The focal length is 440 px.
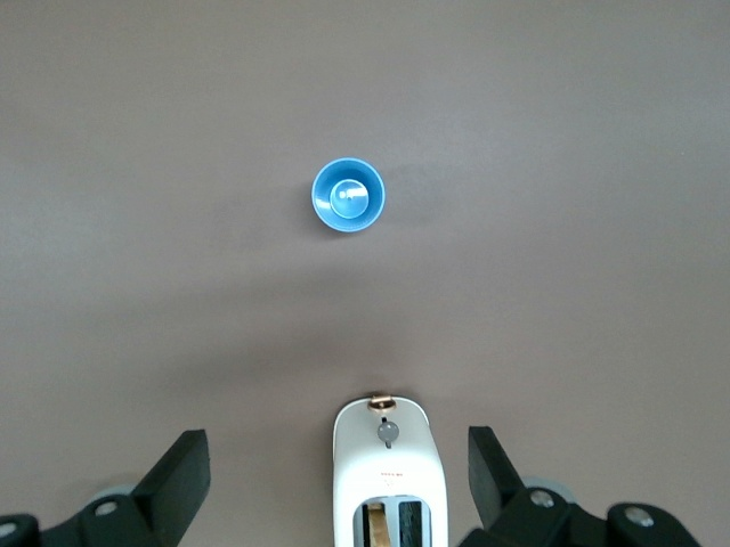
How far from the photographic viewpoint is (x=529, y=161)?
0.599 meters

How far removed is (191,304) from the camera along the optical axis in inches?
24.36

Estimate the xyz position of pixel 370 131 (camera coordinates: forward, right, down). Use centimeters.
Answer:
(59.0, 0.3, -19.2)

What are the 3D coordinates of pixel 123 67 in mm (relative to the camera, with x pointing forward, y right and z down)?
(572, -320, -272)

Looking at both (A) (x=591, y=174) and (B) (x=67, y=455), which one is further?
(B) (x=67, y=455)

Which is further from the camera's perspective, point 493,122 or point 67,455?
point 67,455

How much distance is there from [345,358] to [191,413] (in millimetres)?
240

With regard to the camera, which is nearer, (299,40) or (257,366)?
(299,40)

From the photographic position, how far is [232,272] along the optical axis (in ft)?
2.013

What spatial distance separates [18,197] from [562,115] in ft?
2.445

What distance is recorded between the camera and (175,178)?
59.4 cm

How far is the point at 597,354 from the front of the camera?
641mm

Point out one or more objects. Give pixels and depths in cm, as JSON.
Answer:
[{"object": "white toaster", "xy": [388, 474], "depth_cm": 49.0}]

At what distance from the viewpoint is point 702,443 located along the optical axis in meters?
0.664

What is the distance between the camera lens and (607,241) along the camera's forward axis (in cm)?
61.7

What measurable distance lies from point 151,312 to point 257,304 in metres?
0.150

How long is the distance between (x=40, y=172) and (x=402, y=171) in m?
0.488

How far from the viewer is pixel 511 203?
1.991 feet
